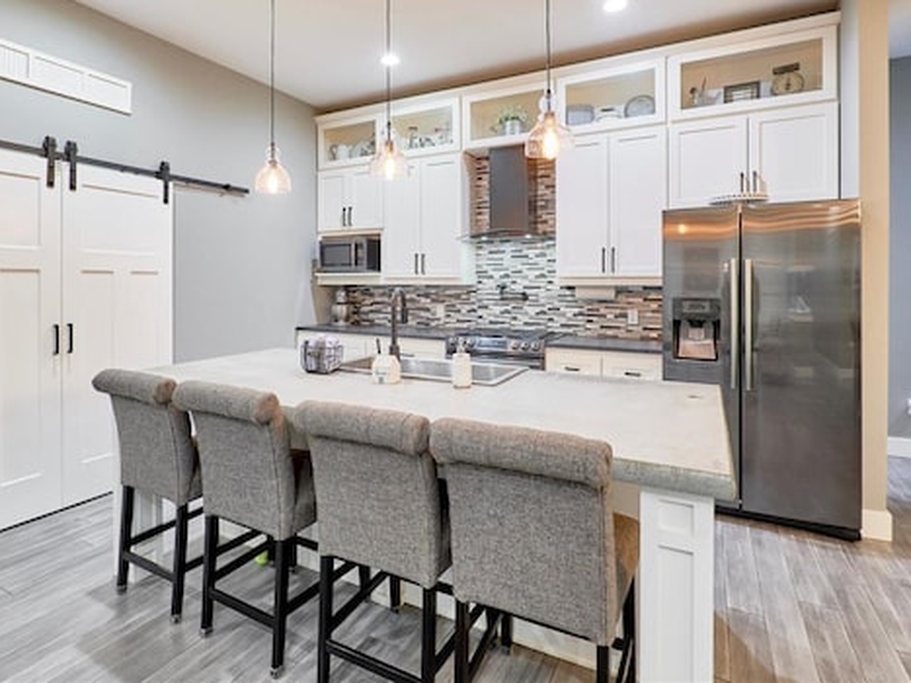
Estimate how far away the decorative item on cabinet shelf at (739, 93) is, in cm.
352.5
